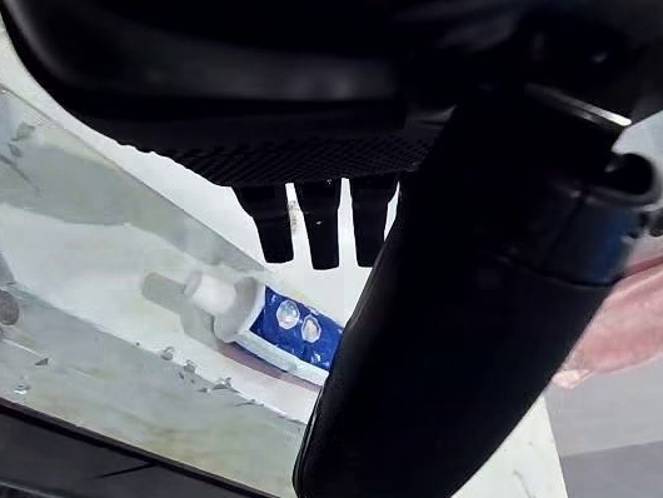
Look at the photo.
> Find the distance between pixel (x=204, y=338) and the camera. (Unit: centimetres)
21.2
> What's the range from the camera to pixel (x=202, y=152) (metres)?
0.067
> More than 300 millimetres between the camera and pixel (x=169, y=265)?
no
